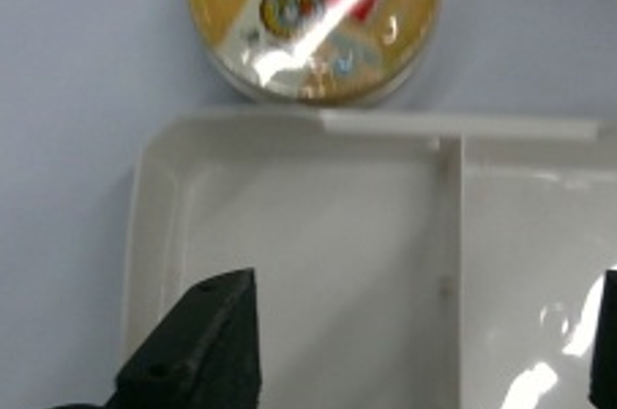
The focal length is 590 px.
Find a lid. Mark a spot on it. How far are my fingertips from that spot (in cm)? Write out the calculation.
Where the fingertips would meet: pixel (427, 312), depth ≈ 11.4 cm
Lid: pixel (315, 14), depth ≈ 16.1 cm
Forward = object depth - fingertip depth = 16.1 - 11.4 = 4.7 cm
Right of the fingertips ≈ -2.6 cm
Down from the fingertips ≈ -7.8 cm
Distance = √(forward² + right² + down²) = √(4.7² + (-2.6)² + (-7.8)²) = 9.5 cm
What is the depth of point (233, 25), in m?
0.16
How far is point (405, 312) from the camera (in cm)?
18.1
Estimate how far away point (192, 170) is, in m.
0.18
